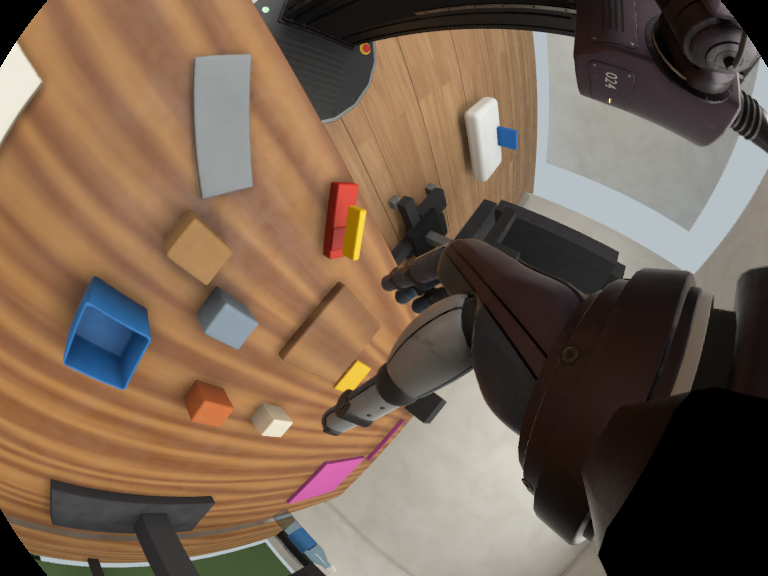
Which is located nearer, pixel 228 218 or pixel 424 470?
pixel 228 218

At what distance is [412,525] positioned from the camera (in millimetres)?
1962

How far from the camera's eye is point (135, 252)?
0.16 metres

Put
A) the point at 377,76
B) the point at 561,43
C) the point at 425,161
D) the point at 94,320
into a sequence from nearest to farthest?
the point at 94,320
the point at 377,76
the point at 425,161
the point at 561,43

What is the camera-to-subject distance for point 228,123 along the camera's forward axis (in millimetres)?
171

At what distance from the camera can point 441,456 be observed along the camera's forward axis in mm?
2283

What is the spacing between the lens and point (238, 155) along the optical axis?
19.4 centimetres

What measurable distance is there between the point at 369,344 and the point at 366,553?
9.350 feet

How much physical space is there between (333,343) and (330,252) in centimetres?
15.9

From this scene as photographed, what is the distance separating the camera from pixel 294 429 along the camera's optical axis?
0.47 meters

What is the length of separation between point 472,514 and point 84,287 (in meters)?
3.04

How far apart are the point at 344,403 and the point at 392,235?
158.8 centimetres

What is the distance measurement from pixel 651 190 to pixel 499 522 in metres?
5.02

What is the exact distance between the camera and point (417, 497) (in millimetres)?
2121

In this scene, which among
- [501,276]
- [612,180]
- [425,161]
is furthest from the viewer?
[612,180]

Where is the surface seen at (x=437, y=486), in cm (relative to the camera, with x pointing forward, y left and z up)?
(212.8, -53.7, -199.3)

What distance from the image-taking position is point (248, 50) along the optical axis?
0.15m

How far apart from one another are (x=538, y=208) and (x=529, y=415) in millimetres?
4135

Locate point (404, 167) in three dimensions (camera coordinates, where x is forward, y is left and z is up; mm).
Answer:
(1431, -118, 695)

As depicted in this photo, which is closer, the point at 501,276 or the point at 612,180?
the point at 501,276

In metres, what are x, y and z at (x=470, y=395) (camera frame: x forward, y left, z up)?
(2.510, -0.894, -1.112)

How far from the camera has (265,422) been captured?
13.87 inches

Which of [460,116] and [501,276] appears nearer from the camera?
[501,276]
